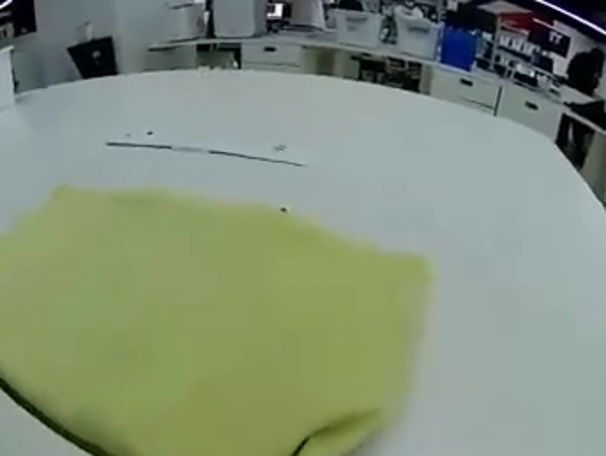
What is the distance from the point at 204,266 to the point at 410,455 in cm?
17.5

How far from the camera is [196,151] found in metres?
0.44

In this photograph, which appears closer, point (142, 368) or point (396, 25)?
point (142, 368)

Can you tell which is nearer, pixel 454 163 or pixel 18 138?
pixel 454 163

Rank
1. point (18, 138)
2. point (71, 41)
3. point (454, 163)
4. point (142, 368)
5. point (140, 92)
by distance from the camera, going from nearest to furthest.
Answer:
1. point (142, 368)
2. point (454, 163)
3. point (18, 138)
4. point (140, 92)
5. point (71, 41)

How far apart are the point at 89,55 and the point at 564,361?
284.0 cm

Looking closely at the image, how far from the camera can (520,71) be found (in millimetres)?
4260

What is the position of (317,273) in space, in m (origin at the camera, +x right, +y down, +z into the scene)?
(0.009, 0.030, 0.246)

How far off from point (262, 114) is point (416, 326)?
459 millimetres

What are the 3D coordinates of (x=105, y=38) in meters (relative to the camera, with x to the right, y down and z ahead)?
(-1.311, -1.456, 2.160)

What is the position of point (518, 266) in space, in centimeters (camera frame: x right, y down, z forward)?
(19.0, 2.2, 28.9)

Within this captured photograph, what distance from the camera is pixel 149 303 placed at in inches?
8.42

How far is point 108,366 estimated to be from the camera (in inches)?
6.79

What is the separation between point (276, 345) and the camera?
193mm

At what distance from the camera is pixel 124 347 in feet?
0.61

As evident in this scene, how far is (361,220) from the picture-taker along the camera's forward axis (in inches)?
12.53

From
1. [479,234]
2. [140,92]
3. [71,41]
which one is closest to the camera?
[479,234]

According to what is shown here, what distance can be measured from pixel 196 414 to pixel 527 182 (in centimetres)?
51.7

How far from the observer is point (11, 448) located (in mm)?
120

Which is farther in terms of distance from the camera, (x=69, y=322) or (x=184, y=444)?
(x=69, y=322)

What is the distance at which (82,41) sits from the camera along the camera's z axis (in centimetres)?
221.3

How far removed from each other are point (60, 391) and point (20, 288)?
112 millimetres

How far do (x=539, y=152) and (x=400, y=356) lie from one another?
653 mm
